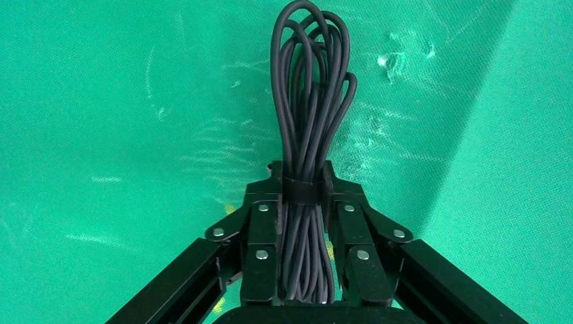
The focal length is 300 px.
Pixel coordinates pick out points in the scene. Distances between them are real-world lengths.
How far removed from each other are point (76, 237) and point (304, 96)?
166 millimetres

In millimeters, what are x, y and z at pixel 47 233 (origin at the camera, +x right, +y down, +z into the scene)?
(-151, 43, 183)

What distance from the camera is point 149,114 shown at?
0.167 metres

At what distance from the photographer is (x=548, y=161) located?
0.521ft

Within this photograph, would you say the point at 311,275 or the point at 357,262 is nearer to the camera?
the point at 357,262

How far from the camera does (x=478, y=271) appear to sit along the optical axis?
171 millimetres

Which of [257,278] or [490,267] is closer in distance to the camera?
[257,278]

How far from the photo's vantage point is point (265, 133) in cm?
16.5

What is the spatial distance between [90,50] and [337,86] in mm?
138

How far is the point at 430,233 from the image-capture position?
0.551 ft

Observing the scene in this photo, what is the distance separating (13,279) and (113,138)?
0.392 ft

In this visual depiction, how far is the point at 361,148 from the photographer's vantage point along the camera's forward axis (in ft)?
0.531

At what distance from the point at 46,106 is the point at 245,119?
0.117 meters

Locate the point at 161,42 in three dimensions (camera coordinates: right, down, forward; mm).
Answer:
(-69, -67, 160)

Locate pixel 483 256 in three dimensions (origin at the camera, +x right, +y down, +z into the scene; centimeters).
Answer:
(11.4, 5.3, 16.9)

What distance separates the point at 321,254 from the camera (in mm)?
154

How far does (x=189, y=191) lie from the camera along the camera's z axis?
0.568 ft

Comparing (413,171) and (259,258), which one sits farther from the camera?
(413,171)

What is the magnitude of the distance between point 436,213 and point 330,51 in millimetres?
107

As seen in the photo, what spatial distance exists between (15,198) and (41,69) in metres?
0.082

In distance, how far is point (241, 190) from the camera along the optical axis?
17.1cm
